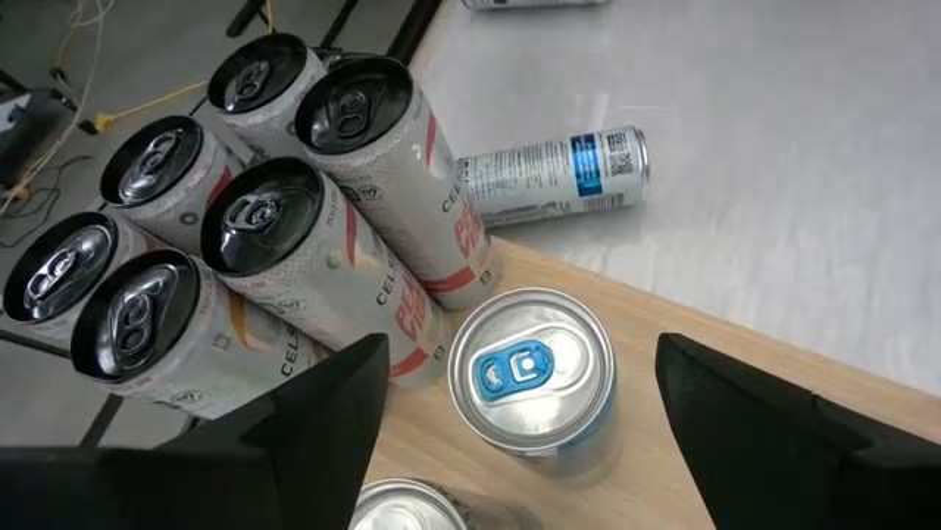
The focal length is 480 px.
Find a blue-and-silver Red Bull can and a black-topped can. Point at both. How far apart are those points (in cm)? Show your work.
Blue-and-silver Red Bull can: at (531, 362), depth ≈ 14.1 cm
Black-topped can: at (93, 242), depth ≈ 20.1 cm
Offset in the image plane ≈ 18.4 cm
Depth offset = 20.1 - 14.1 = 6.0 cm
Total distance = sqrt(offset in the image plane^2 + depth offset^2) = sqrt(18.4^2 + 6.0^2) = 19.4 cm
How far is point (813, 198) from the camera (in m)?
0.329
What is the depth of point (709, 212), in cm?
34.4
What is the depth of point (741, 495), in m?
0.076
